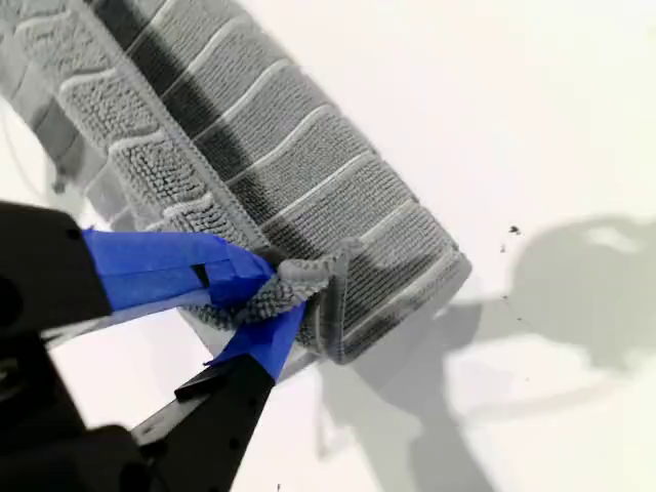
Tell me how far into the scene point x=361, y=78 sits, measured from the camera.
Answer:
approximately 7.2 in
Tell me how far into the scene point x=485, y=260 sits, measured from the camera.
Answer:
approximately 6.9 in
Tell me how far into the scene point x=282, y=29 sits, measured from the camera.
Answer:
approximately 7.5 in
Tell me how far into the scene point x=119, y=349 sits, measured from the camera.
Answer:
approximately 11.1 in
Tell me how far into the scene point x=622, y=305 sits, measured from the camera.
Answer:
approximately 6.2 in
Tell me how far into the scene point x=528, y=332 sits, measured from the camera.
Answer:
approximately 6.8 in
